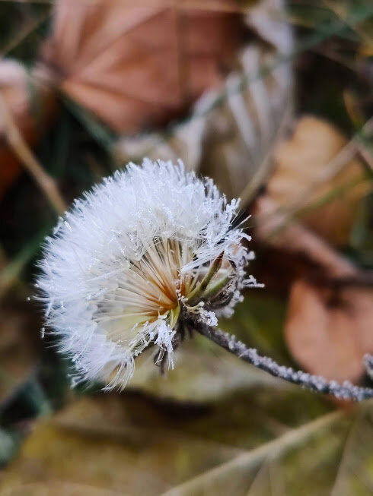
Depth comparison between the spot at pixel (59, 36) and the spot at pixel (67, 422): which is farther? the spot at pixel (59, 36)
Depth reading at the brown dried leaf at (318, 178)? 8.0 inches
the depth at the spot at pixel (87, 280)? 5.8 inches
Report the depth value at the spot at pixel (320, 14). 8.7 inches
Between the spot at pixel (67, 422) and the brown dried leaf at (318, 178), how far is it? 3.3 inches
